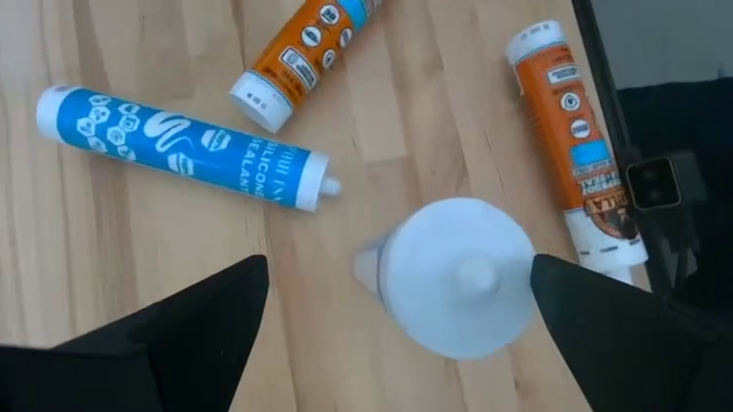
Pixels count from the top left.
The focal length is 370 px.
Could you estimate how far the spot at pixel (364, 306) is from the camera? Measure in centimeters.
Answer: It's roughly 31.7 cm from the lens.
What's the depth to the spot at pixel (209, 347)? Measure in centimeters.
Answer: Estimated at 7.4 cm.
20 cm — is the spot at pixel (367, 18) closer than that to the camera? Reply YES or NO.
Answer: NO.
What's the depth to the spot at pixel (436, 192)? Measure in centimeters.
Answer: Its depth is about 33.7 cm.
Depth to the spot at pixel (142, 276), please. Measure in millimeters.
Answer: Somewhere near 304 mm.
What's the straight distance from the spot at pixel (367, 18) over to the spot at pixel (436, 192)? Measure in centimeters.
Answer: The distance is about 16.6 cm.
